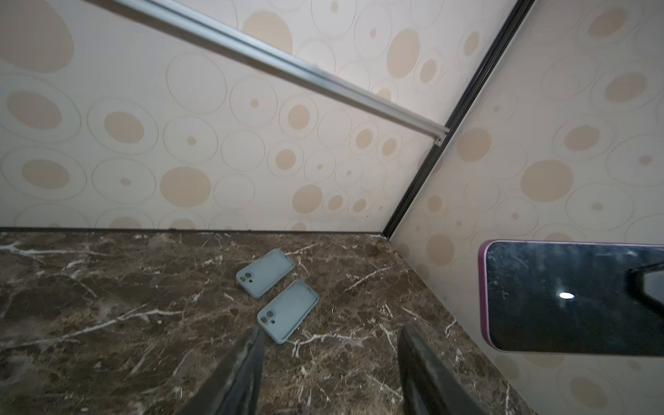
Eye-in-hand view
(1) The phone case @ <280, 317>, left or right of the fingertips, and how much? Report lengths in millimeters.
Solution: 98 left
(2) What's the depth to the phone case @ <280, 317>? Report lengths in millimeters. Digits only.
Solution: 487
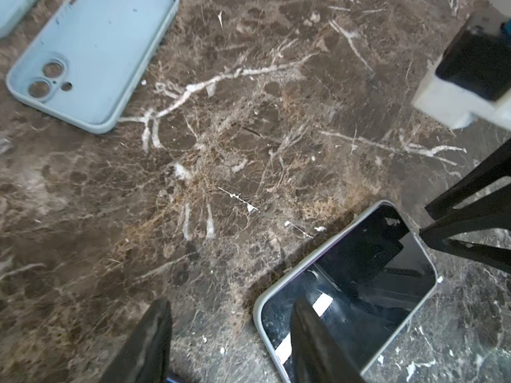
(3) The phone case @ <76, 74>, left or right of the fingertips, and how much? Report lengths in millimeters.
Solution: 114 left
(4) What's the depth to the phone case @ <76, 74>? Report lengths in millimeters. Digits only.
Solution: 203
